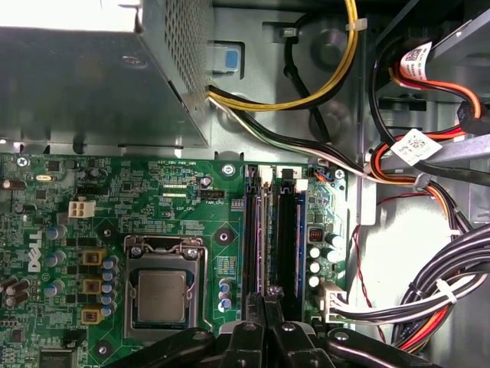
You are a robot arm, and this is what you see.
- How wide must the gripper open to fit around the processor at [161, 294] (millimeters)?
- 31 millimeters
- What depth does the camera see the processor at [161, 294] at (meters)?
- 0.19 meters
